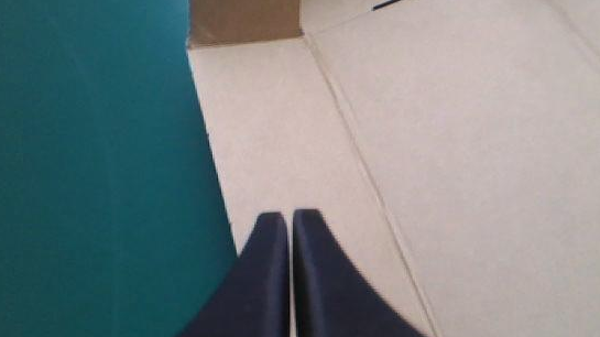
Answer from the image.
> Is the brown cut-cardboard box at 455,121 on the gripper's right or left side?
right
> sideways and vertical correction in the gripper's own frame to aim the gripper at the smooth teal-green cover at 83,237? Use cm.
14.5cm to the left, then 15.8cm down
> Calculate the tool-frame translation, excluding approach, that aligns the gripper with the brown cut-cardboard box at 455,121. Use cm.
11.8cm to the right, then 6.8cm down
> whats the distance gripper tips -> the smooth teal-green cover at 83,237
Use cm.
approx. 32.2cm
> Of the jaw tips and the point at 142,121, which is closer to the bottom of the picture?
the jaw tips
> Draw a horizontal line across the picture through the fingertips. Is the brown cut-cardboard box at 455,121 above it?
yes
